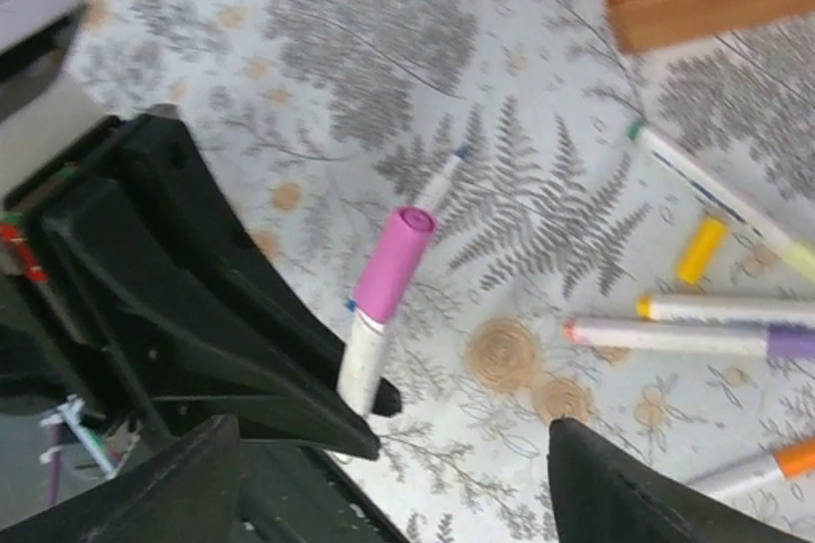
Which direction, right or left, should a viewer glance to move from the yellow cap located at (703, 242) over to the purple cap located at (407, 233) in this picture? Left.
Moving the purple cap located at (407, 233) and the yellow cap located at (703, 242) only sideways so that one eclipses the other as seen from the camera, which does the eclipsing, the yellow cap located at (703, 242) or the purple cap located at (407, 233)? The purple cap.
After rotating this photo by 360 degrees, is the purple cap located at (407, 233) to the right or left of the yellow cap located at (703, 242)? Left.
